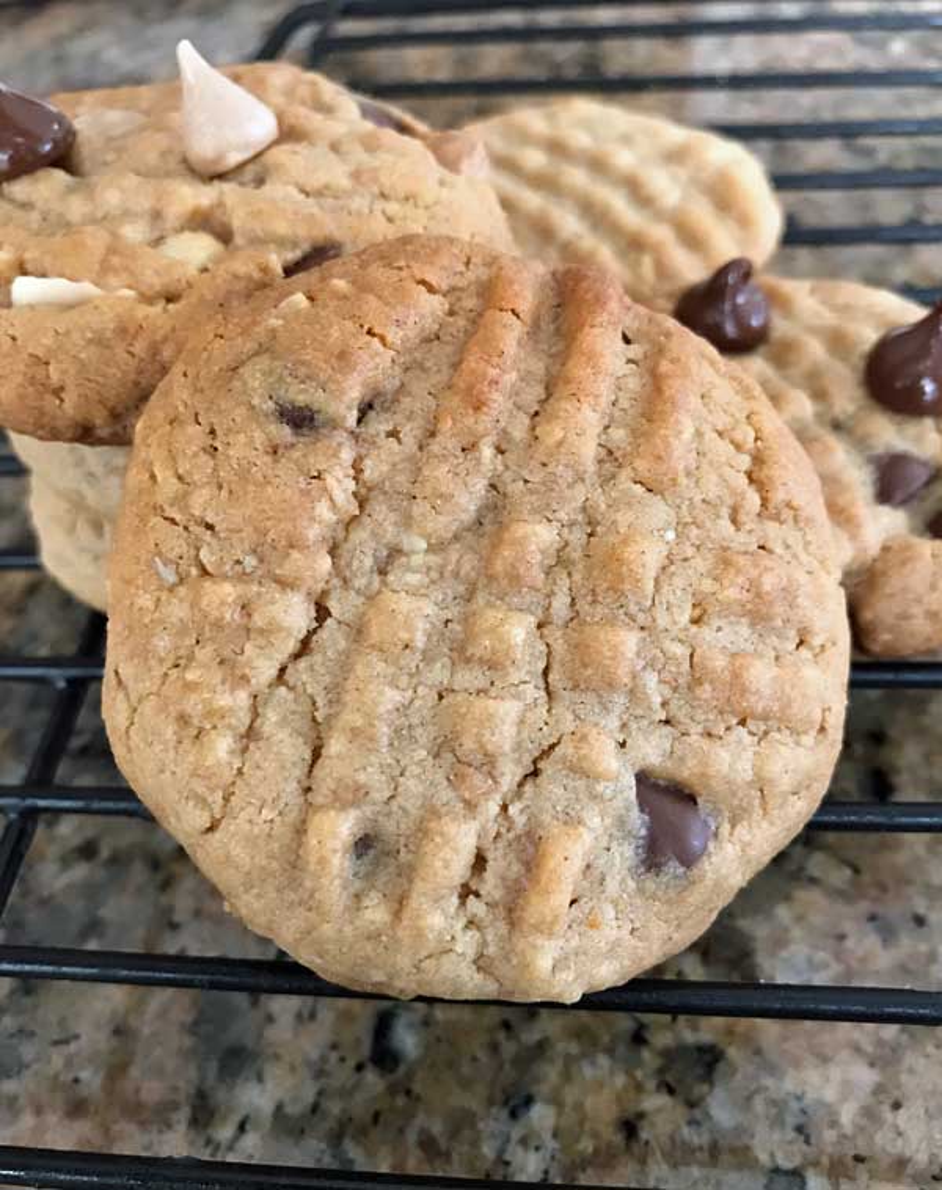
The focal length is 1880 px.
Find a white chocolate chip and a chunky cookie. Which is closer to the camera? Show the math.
White chocolate chip: at (220, 116), depth: about 18.8 cm
Chunky cookie: at (470, 620), depth: about 16.5 cm
Depths: 16.5 < 18.8
Closer: chunky cookie
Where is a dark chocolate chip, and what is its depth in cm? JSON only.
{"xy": [727, 308], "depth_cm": 19.9}
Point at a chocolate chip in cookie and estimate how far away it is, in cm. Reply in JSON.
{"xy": [671, 823], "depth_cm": 16.1}
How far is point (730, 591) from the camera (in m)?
0.168
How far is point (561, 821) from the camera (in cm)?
16.0
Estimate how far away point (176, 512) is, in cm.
17.0
